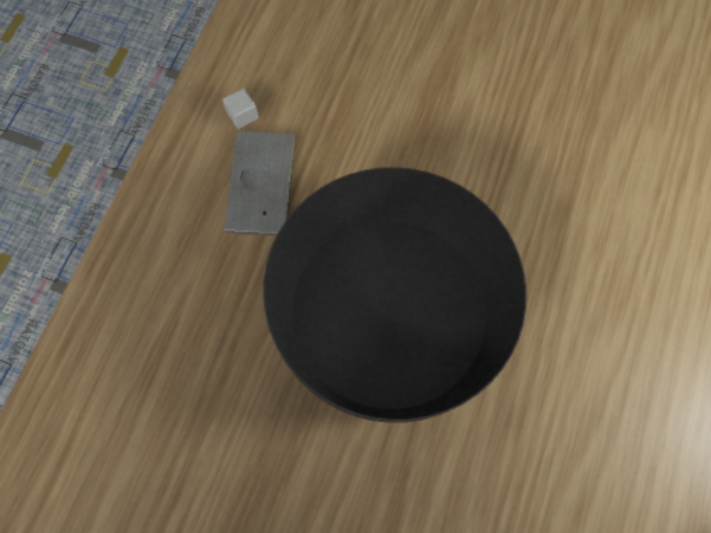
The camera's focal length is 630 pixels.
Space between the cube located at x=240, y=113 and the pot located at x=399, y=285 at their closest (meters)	0.128
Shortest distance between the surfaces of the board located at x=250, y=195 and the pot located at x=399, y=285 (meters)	0.026
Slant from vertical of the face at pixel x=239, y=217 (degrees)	90
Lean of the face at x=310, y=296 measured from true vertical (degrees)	90
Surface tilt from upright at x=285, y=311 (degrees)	21
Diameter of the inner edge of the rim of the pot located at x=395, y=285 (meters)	0.190
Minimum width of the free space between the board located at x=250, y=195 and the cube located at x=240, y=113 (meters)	0.006
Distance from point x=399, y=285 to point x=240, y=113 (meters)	0.211
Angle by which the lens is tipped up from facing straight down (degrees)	18
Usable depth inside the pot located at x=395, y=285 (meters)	0.075
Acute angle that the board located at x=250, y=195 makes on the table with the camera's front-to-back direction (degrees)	2
